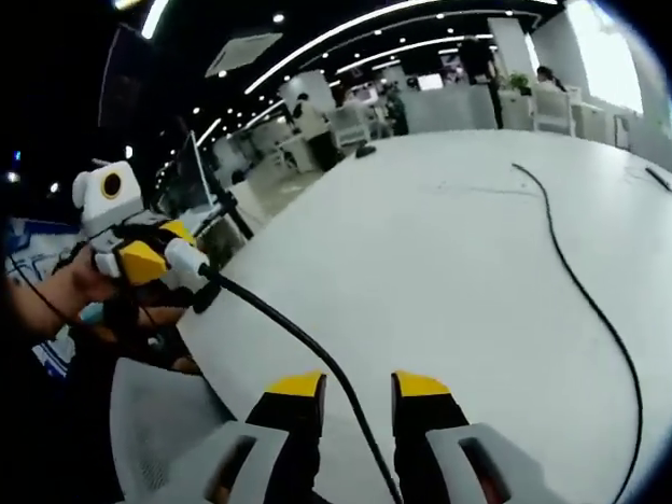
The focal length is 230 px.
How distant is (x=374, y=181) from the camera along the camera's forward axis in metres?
0.649

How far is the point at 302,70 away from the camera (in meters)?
4.251

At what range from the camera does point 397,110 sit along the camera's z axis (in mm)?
2079

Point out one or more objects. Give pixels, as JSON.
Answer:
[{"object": "gland", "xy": [192, 263]}, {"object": "cable", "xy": [302, 337]}]

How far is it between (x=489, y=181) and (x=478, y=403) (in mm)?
468

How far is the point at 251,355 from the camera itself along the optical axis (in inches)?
12.37

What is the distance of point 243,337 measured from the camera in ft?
1.160

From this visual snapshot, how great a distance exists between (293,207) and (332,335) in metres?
0.537

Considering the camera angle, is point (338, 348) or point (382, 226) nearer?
point (338, 348)

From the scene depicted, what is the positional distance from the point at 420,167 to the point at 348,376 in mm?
595

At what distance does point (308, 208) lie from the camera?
26.87 inches

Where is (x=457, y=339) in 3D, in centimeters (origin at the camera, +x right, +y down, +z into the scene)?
(13.4, 9.7, 21.4)

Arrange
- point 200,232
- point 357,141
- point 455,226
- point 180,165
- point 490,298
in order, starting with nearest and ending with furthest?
1. point 490,298
2. point 455,226
3. point 200,232
4. point 180,165
5. point 357,141

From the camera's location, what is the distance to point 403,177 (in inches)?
23.55

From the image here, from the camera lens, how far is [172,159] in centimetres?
410.5

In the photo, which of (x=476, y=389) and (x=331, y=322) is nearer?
(x=476, y=389)

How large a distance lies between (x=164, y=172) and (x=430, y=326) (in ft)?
19.882

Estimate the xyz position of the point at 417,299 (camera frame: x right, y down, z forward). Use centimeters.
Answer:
(10.6, 6.3, 28.1)
